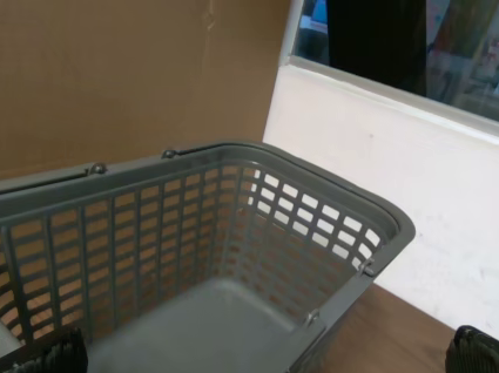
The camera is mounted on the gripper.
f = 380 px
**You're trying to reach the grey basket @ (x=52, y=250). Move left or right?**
Left.

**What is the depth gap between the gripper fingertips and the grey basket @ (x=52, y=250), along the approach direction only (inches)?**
10.2 inches.

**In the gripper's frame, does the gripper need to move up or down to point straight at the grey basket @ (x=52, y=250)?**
Down.

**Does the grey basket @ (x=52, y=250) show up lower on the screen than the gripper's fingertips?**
No.

